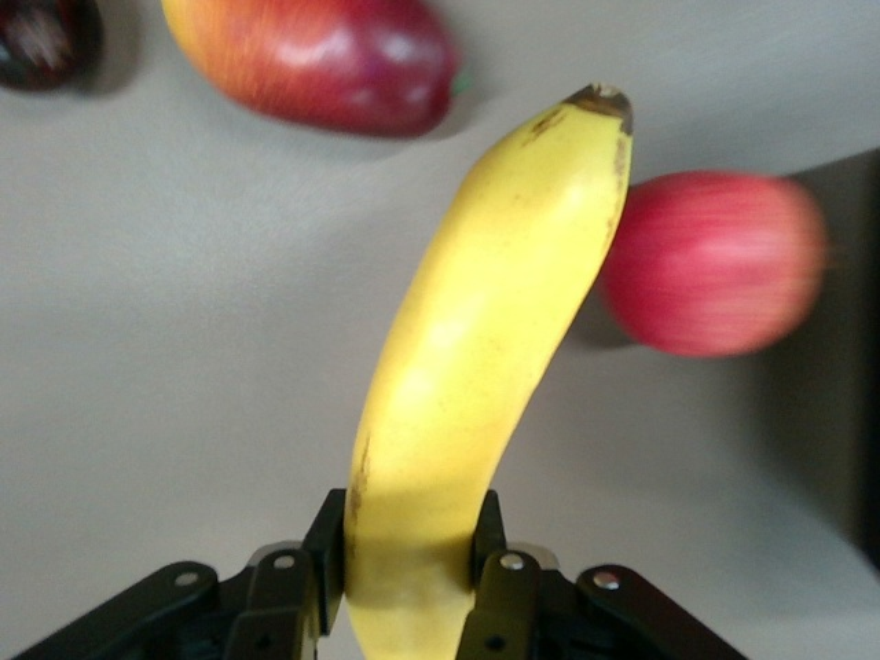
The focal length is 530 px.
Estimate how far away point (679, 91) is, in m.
0.236
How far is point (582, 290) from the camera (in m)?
0.113
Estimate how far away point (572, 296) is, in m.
0.111
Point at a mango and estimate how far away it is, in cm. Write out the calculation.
Pixel: (323, 57)
Edges: (198, 68), (457, 68)
Span in pixels = 457 - 198 = 259 px
Real span ≈ 10.2 cm
Depth = focal length × real span / span in pixels = 530 × 10.2 / 259 = 20.9 cm
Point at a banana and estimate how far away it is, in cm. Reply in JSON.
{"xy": [481, 332], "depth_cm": 10.8}
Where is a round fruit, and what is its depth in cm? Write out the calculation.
Pixel: (708, 263)
Edges: (712, 172), (712, 356)
Span in pixels = 356 - 172 = 184 px
Real span ≈ 7.0 cm
Depth = focal length × real span / span in pixels = 530 × 7.0 / 184 = 20.2 cm
